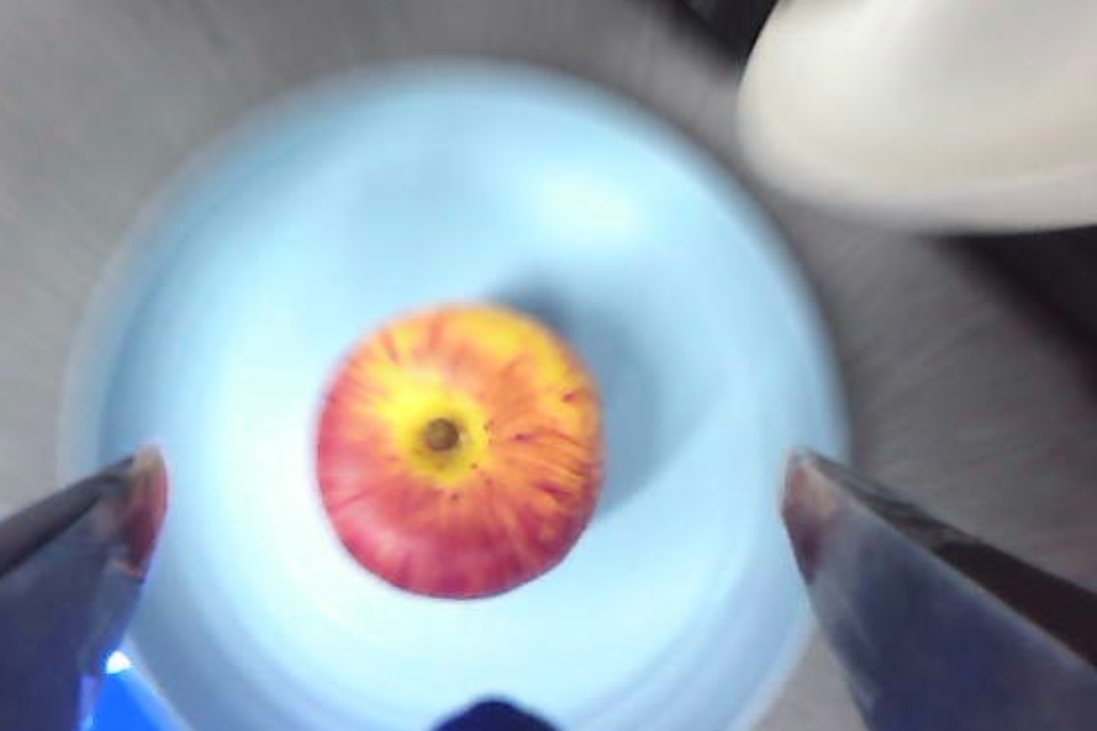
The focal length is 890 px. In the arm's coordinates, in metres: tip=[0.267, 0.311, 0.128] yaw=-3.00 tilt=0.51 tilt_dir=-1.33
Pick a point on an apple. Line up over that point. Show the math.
Apple: pixel (457, 459)
Where the gripper would land: (501, 448)
Offset right in the picture ≈ -0.007 m
Offset up in the picture ≈ 0.000 m
Picture right, in the arm's axes = (cos(yaw), sin(yaw)) = (cos(-3.00), sin(-3.00)) = (-0.990, -0.141)
Picture up, in the arm's axes = (-sin(yaw), cos(yaw)) = (0.141, -0.990)
Move = offset right × picture right + offset up × picture up = -0.007 × (-0.990, -0.141) + 0.000 × (0.141, -0.990) = (0.007, 0.001) m
New position = tip + move = (0.267, 0.311) + (0.007, 0.001) = (0.274, 0.312) m
Distance to move = √(0.007² + 0.001²) = 0.007 m
Lined up before the move (within 0.02 m)? 0.007 < 0.02, so yes
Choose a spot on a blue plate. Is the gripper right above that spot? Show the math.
Blue plate: pixel (374, 198)
Where the gripper would land: (501, 448)
Offset right in the picture ≈ -0.036 m
Offset up in the picture ≈ 0.070 m
Picture right, in the arm's axes = (cos(yaw), sin(yaw)) = (cos(-3.00), sin(-3.00)) = (-0.990, -0.141)
Picture up, in the arm's axes = (-sin(yaw), cos(yaw)) = (0.141, -0.990)
Move = offset right × picture right + offset up × picture up = -0.036 × (-0.990, -0.141) + 0.070 × (0.141, -0.990) = (0.046, -0.064) m
New position = tip + move = (0.267, 0.311) + (0.046, -0.064) = (0.313, 0.247) m
Distance to move = √(0.046² + (-0.064)²) = 0.079 m
Lined up (within 0.02 m)? 0.079 ≥ 0.02, so no
